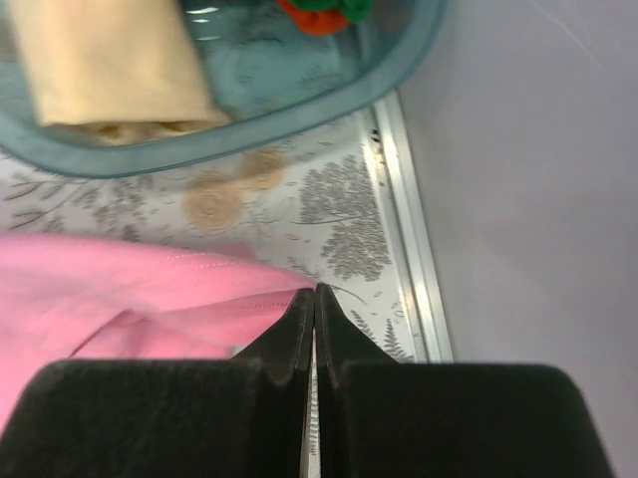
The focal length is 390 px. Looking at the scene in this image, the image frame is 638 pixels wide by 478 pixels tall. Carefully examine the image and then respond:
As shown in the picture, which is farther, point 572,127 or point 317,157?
point 317,157

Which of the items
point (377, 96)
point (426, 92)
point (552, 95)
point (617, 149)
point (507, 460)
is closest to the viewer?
point (507, 460)

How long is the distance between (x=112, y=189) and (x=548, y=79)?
255 mm

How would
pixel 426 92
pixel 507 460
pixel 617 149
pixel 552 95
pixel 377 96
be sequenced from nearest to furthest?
1. pixel 507 460
2. pixel 617 149
3. pixel 552 95
4. pixel 377 96
5. pixel 426 92

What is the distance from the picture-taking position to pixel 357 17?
232 mm

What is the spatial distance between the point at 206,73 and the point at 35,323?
184 mm

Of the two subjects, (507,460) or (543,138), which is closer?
(507,460)

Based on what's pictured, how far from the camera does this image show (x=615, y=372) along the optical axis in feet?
0.54

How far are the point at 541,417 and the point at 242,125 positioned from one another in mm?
186

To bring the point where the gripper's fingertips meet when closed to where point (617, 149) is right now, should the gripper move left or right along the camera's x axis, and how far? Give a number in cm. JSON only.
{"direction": "right", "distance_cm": 10.6}

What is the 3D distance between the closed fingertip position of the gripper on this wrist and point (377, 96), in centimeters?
10.7

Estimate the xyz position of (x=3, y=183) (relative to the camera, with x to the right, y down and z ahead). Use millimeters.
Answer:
(-206, -39, 252)

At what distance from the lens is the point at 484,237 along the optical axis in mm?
237

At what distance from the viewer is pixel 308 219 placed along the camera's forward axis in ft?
0.91

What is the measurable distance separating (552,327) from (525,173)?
0.262 feet

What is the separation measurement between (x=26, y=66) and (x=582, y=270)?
11.04 inches

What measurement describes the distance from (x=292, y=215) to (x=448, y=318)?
151 millimetres

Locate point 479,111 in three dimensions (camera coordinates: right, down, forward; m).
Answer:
(0.086, -0.071, 0.209)

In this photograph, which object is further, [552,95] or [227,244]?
[227,244]

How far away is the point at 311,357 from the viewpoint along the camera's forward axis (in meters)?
0.08

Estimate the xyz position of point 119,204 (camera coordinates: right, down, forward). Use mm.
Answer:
(-135, -26, 262)

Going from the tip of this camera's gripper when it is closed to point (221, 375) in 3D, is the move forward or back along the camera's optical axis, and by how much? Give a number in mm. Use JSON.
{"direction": "back", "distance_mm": 116}

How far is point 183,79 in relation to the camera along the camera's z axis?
219mm

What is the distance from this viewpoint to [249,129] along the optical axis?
192 mm

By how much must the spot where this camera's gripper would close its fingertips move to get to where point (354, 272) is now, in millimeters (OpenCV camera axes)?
(27, 2, 135)

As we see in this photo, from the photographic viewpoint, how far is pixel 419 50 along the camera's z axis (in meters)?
0.20

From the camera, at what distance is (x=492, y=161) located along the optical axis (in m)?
0.21
